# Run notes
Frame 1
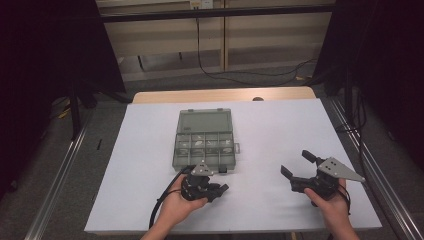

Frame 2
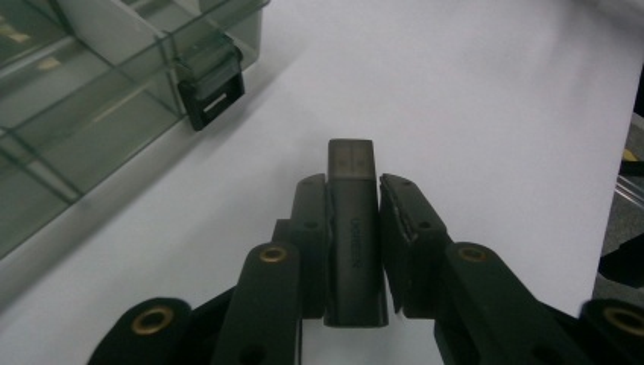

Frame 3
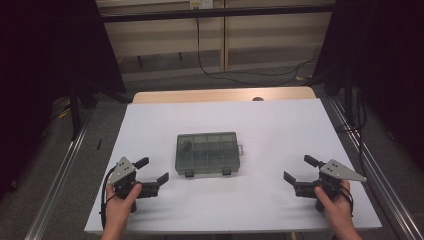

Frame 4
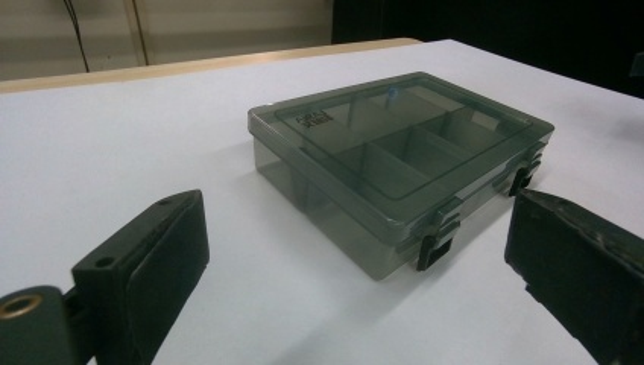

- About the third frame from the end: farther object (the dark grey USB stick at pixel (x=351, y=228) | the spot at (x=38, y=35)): The spot at (x=38, y=35)
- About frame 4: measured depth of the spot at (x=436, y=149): 8.4 in
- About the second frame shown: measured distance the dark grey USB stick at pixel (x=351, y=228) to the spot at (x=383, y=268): 0.5 in
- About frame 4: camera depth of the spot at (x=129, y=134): 10.4 in
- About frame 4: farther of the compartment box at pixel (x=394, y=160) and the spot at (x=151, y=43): The spot at (x=151, y=43)
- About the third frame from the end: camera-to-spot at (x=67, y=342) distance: 3.9 in
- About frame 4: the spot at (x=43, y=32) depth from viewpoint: 42.0 in
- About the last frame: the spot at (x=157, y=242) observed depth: 2.7 in
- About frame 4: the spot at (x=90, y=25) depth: 44.9 in
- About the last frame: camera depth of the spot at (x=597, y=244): 2.6 in
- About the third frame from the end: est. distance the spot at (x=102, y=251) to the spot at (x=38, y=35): 3.6 in
